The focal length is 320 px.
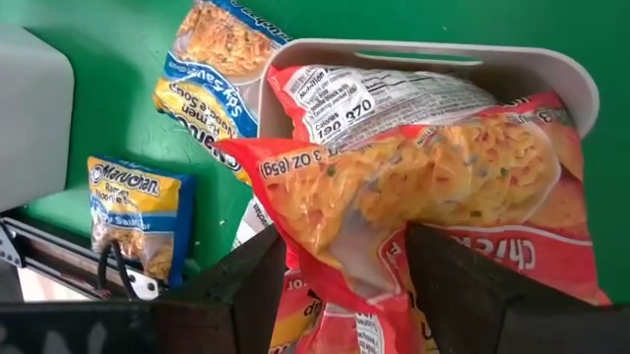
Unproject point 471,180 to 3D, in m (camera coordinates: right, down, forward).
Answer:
(0.048, 0.000, 0.100)

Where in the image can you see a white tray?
(433, 54)

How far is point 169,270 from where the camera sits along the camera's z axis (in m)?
0.320

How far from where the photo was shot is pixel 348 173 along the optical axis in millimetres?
101

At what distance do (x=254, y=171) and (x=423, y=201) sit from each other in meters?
0.056

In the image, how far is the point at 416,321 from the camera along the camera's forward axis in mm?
101

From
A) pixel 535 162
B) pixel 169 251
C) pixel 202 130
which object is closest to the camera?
pixel 535 162

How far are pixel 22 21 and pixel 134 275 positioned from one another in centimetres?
32.1

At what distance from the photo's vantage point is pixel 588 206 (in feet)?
0.621

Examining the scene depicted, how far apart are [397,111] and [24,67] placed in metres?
0.373

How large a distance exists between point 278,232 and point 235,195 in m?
0.206

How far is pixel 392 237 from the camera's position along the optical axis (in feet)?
0.348

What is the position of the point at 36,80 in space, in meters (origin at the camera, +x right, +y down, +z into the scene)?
(-0.282, -0.101, 0.317)

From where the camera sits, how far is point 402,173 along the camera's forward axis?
0.331ft

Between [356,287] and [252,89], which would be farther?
[252,89]

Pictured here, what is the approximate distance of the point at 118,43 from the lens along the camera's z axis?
31.3 centimetres

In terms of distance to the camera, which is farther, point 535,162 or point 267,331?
point 535,162

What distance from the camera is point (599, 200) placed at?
0.185 m
